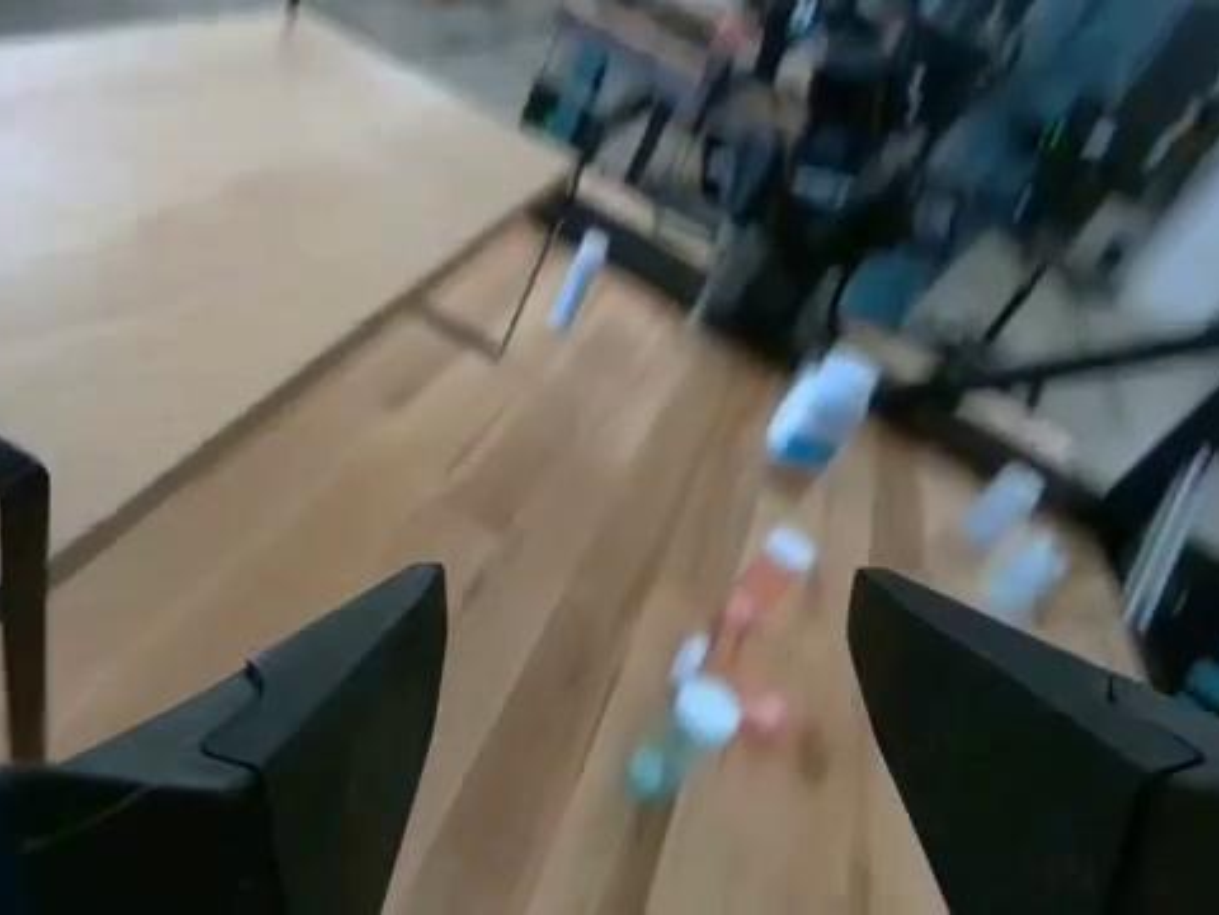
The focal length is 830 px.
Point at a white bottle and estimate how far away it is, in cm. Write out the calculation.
Pixel: (819, 418)
Endpoints: (787, 463), (858, 357)
Apparent span = sqrt((858 - 787)^2 + (463 - 357)^2) = 128 px
Actual span ≈ 9.3 cm
Depth = focal length * actual span / apparent span = 830 * 9.3 / 128 = 60.3 cm
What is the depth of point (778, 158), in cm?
55.2
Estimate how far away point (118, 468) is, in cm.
19.7
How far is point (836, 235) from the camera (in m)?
0.581
